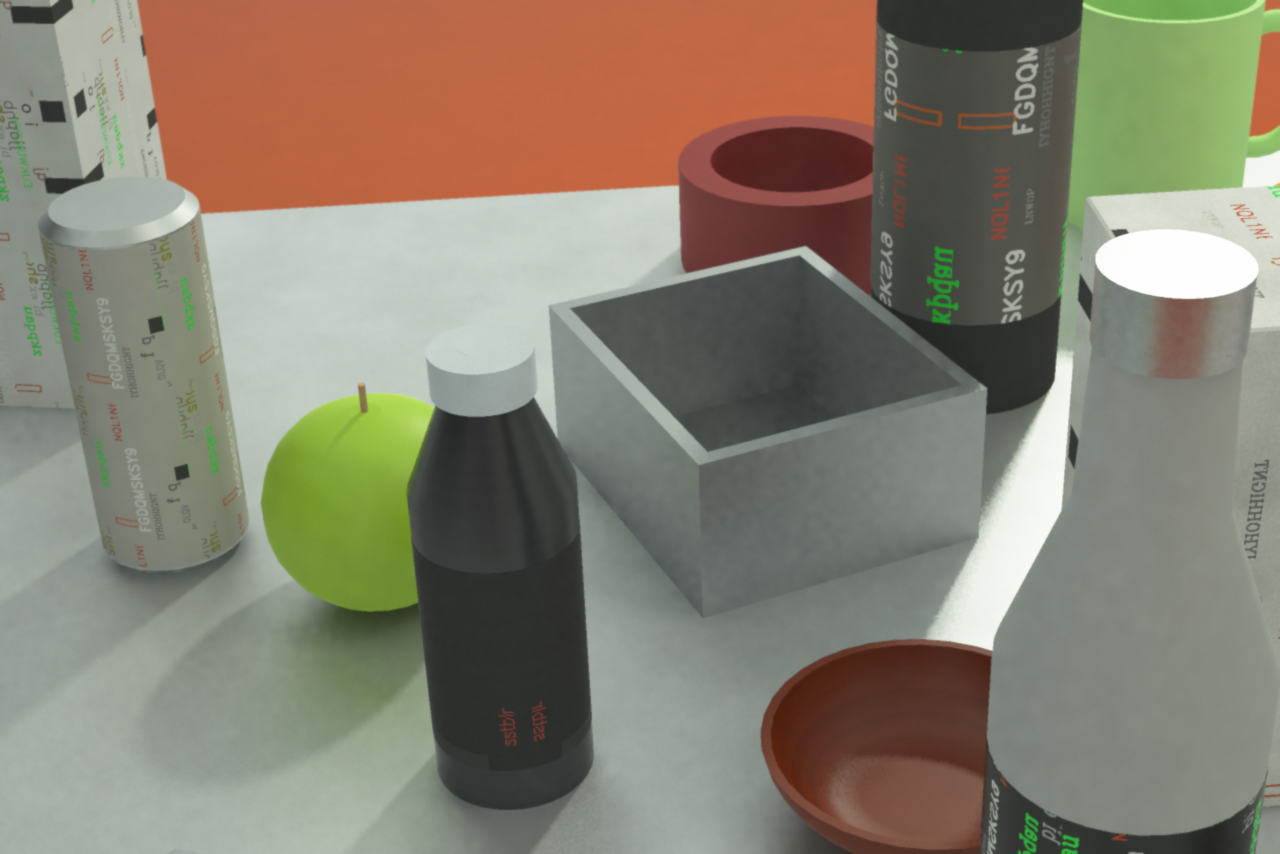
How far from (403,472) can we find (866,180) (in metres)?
0.311

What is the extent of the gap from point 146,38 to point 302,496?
267.5 centimetres

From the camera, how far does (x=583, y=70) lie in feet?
9.757

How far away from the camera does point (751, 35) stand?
10.105 feet

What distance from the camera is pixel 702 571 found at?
2.223 feet

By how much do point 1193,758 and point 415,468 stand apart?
0.245m

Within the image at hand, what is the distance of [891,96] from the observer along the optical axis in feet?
2.476

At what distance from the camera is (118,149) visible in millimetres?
806

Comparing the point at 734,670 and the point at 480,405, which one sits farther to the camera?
the point at 734,670

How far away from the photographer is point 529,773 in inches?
23.60

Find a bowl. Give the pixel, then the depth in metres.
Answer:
(885,746), 0.618 metres

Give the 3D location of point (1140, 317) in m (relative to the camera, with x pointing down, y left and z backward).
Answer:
(-0.020, -0.093, -0.377)

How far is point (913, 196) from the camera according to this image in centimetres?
76.3

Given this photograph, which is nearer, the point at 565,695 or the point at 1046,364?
the point at 565,695

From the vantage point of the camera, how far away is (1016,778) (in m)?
0.430

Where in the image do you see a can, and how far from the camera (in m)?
(146,371), 0.678 m

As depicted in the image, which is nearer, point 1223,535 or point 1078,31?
point 1223,535

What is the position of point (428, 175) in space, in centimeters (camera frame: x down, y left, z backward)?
(-33.0, 27.7, -265.1)

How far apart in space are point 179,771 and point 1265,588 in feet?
1.077
